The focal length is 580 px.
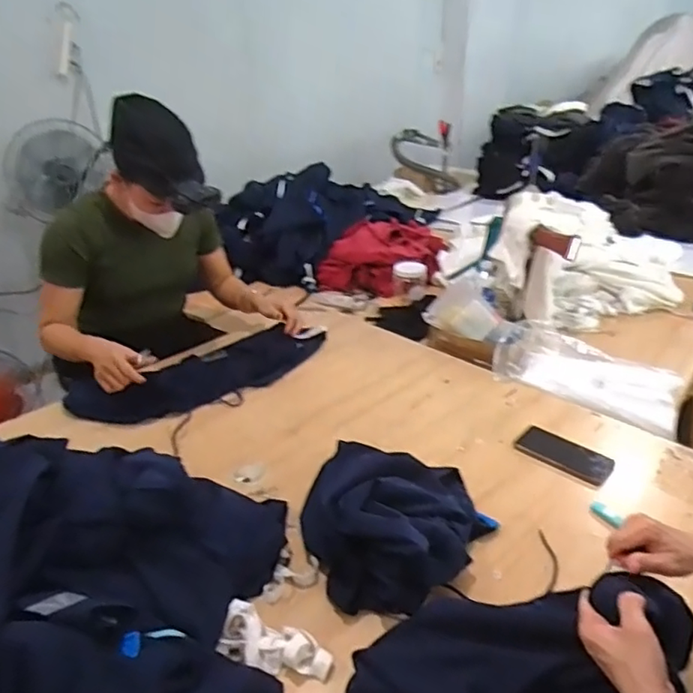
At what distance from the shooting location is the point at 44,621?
561 millimetres

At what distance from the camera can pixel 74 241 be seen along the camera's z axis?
4.221ft

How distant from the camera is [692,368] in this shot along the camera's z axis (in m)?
1.47

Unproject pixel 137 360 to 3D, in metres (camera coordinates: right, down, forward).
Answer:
(-0.418, 0.028, 1.168)

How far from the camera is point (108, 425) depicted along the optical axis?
120.2 centimetres

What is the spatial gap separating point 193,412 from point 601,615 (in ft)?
2.81

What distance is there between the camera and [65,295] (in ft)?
4.31

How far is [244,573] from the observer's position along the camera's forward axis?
2.644 ft

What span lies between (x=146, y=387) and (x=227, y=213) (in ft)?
3.05

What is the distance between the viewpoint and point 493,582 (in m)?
0.83

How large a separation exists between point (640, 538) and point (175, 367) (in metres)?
1.00

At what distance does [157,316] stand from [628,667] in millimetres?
1268

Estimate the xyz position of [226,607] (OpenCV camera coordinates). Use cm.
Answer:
(-14.7, 32.1, 71.9)

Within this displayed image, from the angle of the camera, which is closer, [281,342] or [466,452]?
[466,452]

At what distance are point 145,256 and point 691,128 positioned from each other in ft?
6.69

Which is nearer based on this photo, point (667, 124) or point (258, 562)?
point (258, 562)

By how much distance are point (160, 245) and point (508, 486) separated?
0.97m

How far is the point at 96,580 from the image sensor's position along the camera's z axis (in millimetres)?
637

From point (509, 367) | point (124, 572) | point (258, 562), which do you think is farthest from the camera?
point (509, 367)

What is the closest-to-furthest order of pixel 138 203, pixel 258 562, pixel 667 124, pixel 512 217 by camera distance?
pixel 258 562
pixel 138 203
pixel 512 217
pixel 667 124

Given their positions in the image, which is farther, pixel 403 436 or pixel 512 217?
pixel 512 217

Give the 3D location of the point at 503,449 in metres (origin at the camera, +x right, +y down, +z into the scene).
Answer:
(0.294, 0.193, 1.093)

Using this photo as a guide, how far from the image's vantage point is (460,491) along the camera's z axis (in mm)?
979
